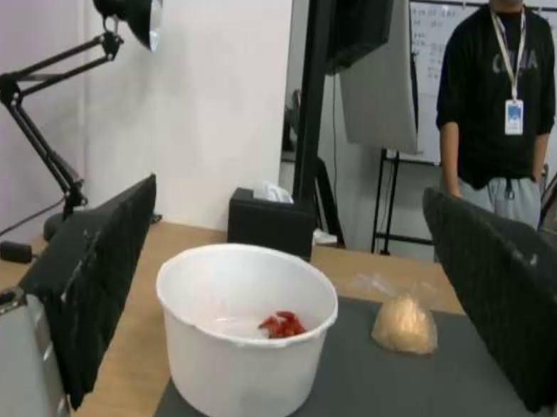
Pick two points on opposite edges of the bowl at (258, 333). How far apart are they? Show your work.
Actual size ≈ 18.6 cm
Edges: (166, 333), (326, 333)
Size in the image = 326 - 166 = 160 px
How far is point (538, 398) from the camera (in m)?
0.083
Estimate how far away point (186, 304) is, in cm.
49.5
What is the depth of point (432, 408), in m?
0.431
